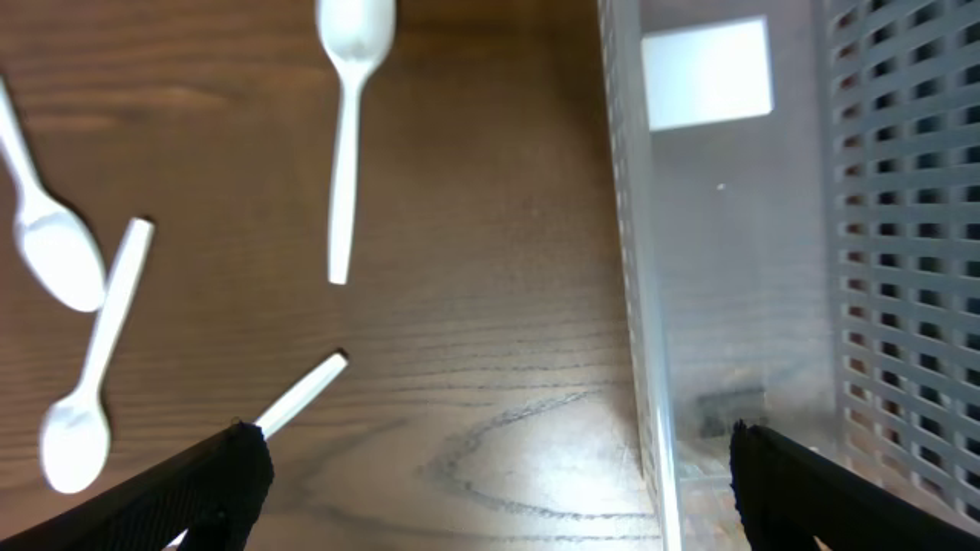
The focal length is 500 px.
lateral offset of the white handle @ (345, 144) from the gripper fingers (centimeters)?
left: 7.6
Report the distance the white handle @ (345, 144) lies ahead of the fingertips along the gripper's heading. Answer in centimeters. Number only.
18.9
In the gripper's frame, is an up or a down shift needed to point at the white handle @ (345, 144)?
up
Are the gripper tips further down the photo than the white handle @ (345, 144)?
Yep.
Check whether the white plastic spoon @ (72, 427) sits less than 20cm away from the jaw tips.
Nope.
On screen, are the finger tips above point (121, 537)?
Yep.
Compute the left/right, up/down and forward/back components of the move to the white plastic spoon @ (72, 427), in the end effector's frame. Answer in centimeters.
left: 23.7 / down: 12.7 / forward: 14.1
